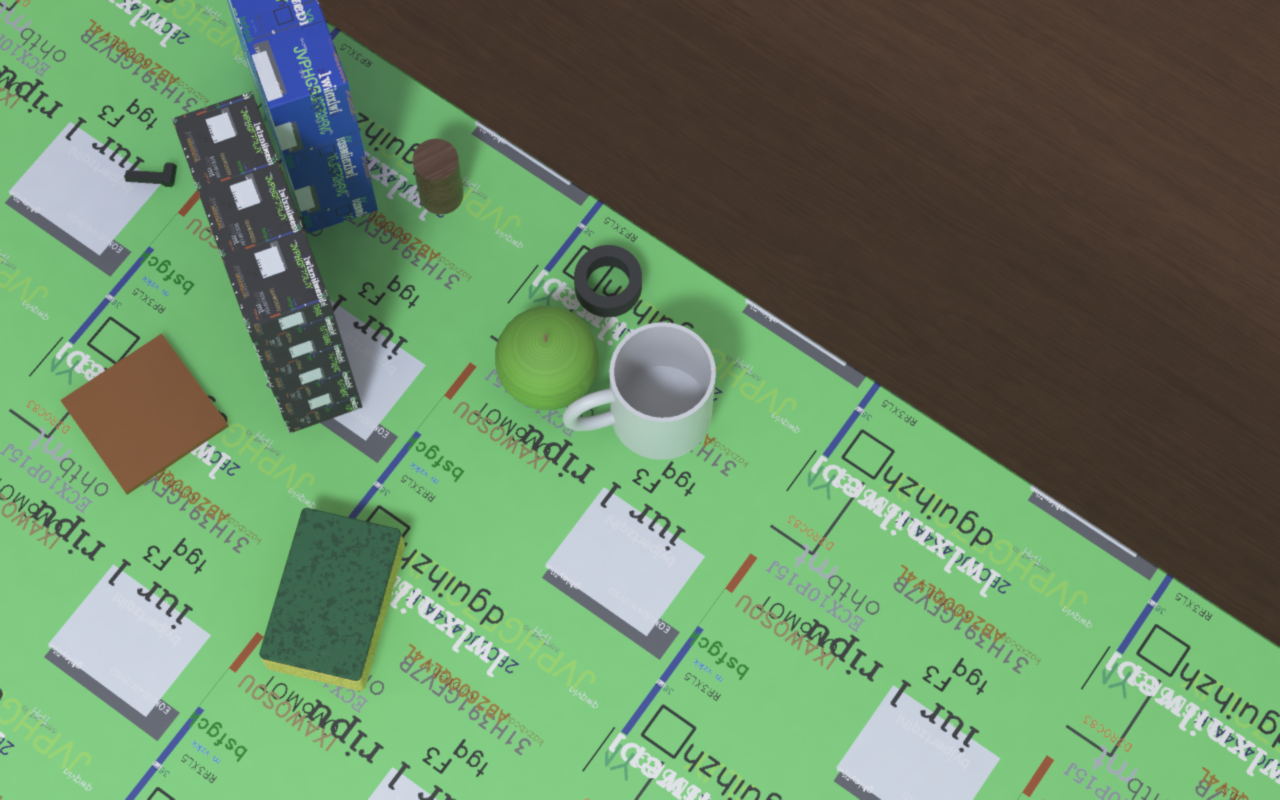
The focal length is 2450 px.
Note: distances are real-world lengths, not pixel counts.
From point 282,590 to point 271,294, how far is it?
9.04 inches

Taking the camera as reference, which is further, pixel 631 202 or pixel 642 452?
pixel 631 202

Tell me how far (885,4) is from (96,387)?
4.418 feet

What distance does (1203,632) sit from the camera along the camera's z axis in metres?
1.724

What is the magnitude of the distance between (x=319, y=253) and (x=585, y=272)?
0.201m

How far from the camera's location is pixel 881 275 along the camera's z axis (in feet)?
8.960

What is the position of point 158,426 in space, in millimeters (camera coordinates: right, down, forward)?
(-348, 19, 1766)

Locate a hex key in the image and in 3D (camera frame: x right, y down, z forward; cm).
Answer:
(154,177), at (-36.3, -16.6, 183.0)

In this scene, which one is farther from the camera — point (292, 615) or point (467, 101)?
point (467, 101)

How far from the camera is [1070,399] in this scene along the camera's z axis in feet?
8.800

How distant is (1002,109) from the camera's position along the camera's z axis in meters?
2.801

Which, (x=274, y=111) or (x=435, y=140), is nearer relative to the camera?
(x=274, y=111)

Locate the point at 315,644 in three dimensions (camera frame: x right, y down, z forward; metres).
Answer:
(-0.223, 0.168, 1.681)

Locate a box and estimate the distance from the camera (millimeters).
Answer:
(268,261), 1590 millimeters

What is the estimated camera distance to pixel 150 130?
1.853 meters

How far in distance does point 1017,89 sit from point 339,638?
55.02 inches

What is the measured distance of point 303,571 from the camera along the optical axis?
5.573 feet

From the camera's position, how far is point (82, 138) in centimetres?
185.0

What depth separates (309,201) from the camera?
69.91 inches
